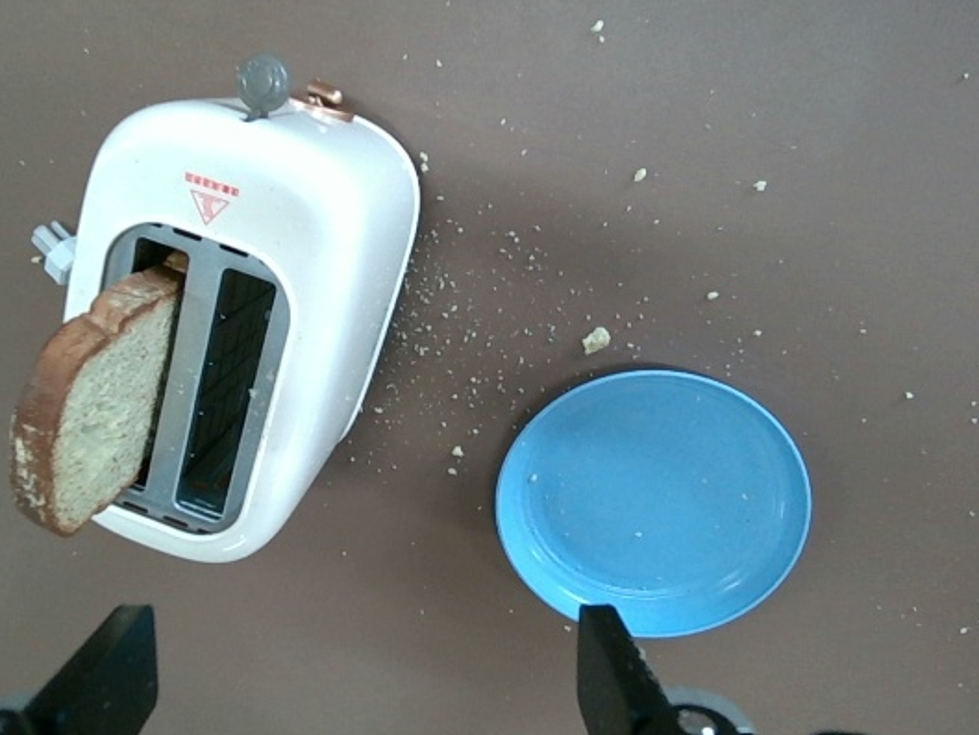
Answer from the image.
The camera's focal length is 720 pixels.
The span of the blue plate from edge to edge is 7.7 inches.
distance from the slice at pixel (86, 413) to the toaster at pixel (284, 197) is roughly 4.7 inches
